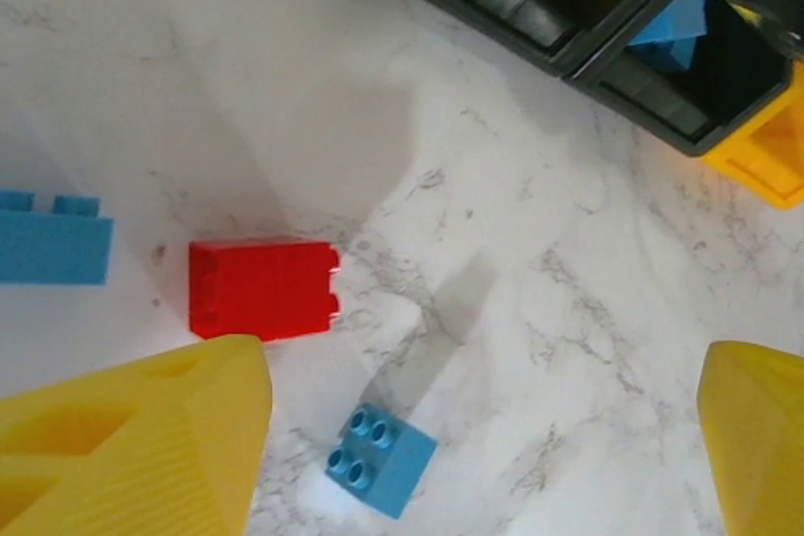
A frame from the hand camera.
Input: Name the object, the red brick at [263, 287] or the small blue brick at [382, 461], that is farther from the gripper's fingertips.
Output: The small blue brick
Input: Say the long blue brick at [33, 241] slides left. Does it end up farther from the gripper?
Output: Yes
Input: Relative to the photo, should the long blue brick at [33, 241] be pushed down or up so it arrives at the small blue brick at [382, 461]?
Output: Down
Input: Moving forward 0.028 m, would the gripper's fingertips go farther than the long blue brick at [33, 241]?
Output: No
